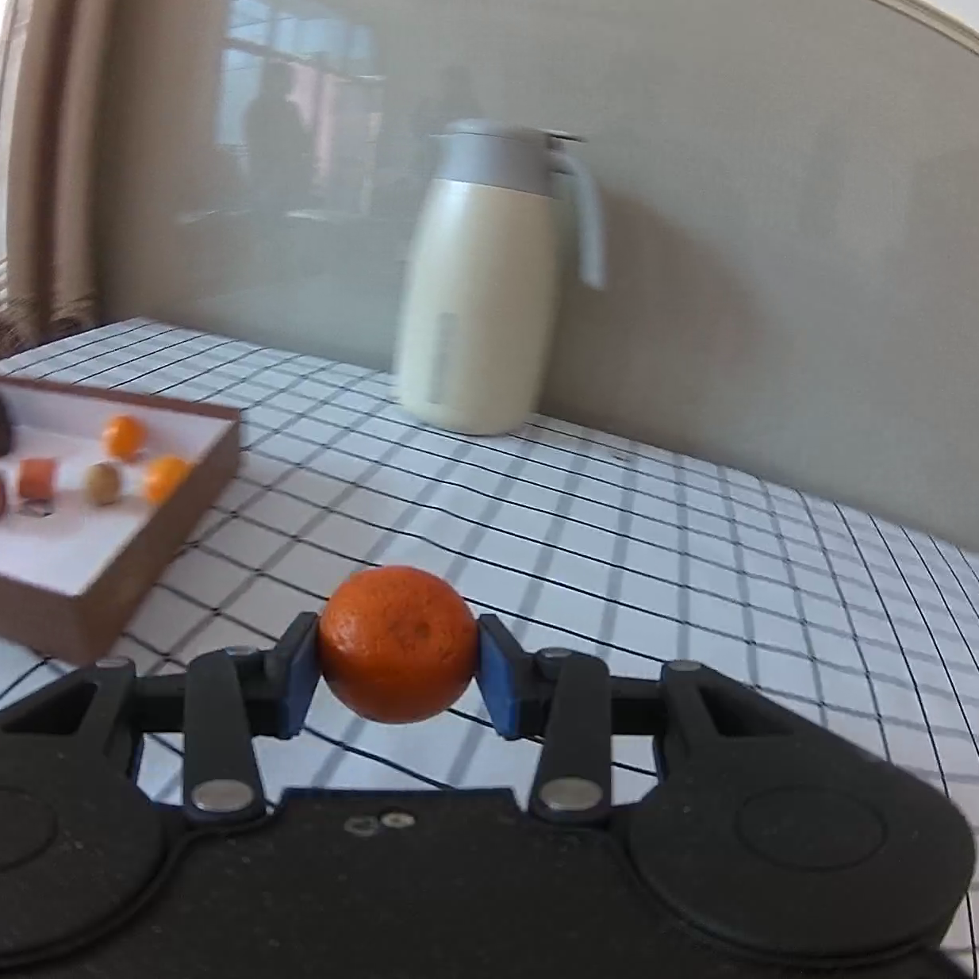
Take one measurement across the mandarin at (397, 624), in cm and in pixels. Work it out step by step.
Physical span ~ 3.7 cm
Edges: (397, 566), (397, 723)
Span in pixels = 723 - 566 = 157 px
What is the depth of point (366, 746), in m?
0.23
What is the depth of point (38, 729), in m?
0.07
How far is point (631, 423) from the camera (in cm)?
58.2
